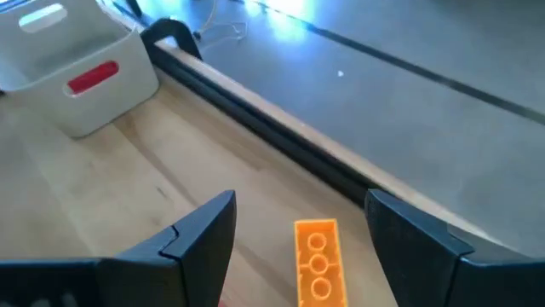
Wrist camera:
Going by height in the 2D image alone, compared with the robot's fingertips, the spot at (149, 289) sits lower.
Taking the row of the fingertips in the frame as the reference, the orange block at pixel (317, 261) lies below it.
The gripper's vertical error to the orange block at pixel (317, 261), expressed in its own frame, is 9 centimetres down.
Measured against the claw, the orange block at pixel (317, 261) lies right.
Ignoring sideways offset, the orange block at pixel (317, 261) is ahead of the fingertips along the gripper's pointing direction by 6 centimetres.
